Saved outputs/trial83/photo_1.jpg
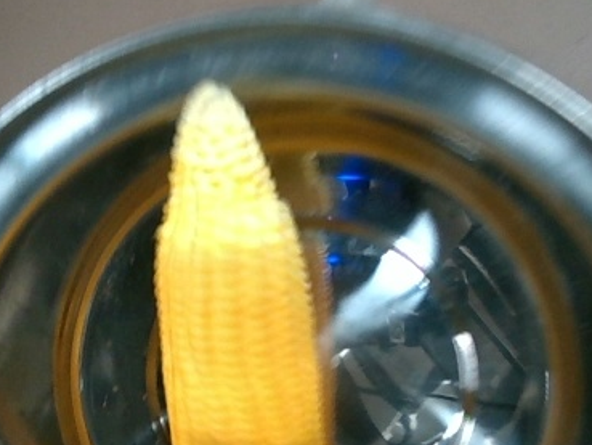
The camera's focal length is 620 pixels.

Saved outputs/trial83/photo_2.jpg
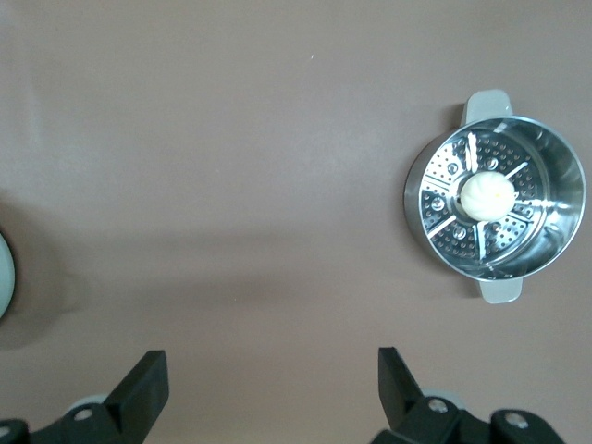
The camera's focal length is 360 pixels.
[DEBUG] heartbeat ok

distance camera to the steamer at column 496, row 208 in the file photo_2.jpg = 0.540 m.
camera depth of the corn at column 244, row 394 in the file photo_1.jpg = 0.165 m.
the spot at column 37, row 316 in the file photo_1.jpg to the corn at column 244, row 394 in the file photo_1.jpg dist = 0.075 m.
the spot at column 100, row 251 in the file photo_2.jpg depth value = 0.604 m.
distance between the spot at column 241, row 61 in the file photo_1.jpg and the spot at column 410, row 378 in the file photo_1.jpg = 0.125 m.
